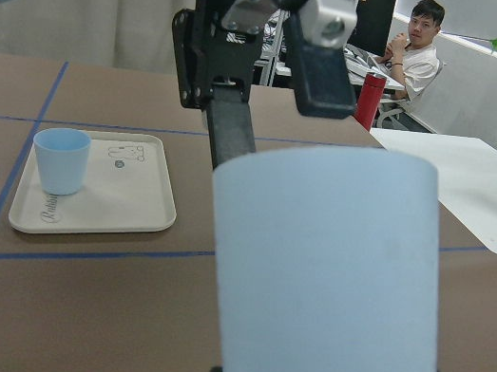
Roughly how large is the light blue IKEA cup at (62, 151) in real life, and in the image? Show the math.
Actual span ≈ 10.5 cm
Opposite edges: (62, 128), (62, 195)
Span in pixels = 195 - 128 = 67 px
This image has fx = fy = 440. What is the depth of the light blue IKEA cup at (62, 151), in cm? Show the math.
Depth = focal length * actual span / span in pixels = 440 * 10.5 / 67 = 69.0 cm
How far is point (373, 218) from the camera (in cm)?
10.0
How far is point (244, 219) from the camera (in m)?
0.104
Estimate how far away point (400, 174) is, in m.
0.104
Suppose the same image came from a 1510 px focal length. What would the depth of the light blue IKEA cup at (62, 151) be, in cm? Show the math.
Depth = focal length * actual span / span in pixels = 1510 * 10.5 / 67 = 236.6 cm
